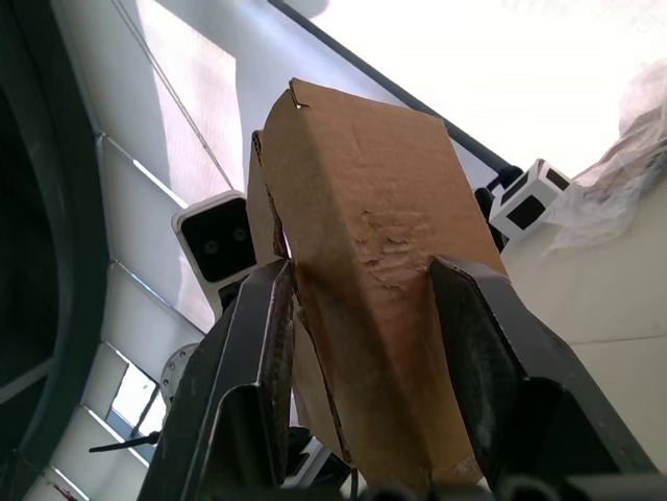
The point at (475, 256) — depth? Measure in inches.
The point at (475, 256) sits about 4.5 in away.
The point at (291, 185) is how far from the camera? Measure in inches.
The point at (291, 185) sits about 4.2 in away.
Compute the depth of the point at (227, 239) in camera coordinates. Measure in inches.
Around 9.0 in.
How far does the point at (606, 338) lie from the point of view of this shot? Measure in inches.
Somewhere near 12.8 in.
Is the point at (562, 343) nearer the camera than the point at (399, 187), or is it the reverse?
The point at (562, 343) is closer to the camera.
